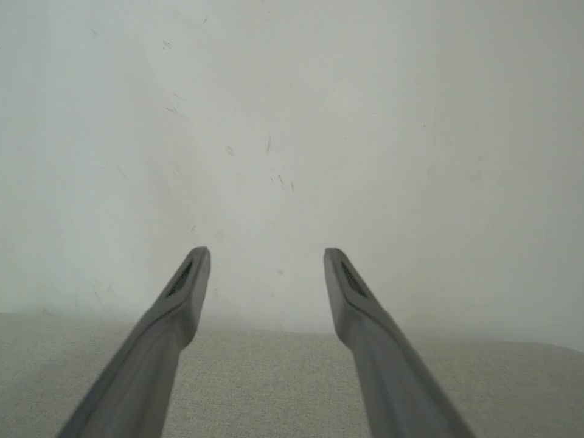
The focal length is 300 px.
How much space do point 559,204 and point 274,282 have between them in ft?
1.404

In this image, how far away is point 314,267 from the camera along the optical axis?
50.2 centimetres

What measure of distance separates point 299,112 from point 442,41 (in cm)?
19.9

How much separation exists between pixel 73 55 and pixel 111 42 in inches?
2.95

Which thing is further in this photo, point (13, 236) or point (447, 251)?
point (13, 236)

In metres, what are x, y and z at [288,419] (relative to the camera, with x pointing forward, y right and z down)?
(0.279, -0.004, 0.187)

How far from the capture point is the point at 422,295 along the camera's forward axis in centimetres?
49.4

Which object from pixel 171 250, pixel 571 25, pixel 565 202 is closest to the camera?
pixel 571 25

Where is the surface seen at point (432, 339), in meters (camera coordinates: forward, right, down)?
(0.516, 0.232, 0.202)

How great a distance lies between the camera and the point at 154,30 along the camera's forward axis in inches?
16.61

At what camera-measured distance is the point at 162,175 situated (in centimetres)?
48.4

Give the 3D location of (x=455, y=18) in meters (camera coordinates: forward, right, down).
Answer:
(0.379, 0.203, -0.250)

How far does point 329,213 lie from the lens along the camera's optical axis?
1.543 feet

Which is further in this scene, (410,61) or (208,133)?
(208,133)

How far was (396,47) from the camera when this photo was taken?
39.6 cm

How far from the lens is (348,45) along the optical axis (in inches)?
15.77

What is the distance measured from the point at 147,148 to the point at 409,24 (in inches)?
16.42

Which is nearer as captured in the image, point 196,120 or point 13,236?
point 196,120

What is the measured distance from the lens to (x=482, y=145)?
1.369ft

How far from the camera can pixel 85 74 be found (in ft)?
1.477

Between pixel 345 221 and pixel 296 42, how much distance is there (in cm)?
26.4

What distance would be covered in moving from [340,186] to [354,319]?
1.269 ft

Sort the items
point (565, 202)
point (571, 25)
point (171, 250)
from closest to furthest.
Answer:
point (571, 25), point (565, 202), point (171, 250)
